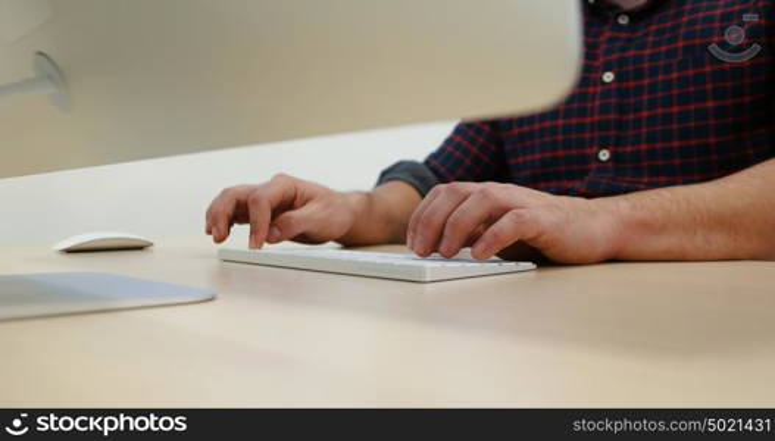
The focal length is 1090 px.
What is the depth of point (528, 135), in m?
1.419
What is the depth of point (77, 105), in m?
0.788
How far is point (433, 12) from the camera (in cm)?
67.1
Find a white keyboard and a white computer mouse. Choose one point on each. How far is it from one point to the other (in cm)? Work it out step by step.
White keyboard: at (374, 263), depth ~ 89.3 cm
White computer mouse: at (102, 241), depth ~ 122.2 cm
Gap across the image ~ 30.9 cm
Depth gap = 122.2 - 89.3 = 32.9 cm
Distance = sqrt(gap across the image**2 + depth gap**2) = sqrt(30.9**2 + 32.9**2) = 45.1 cm
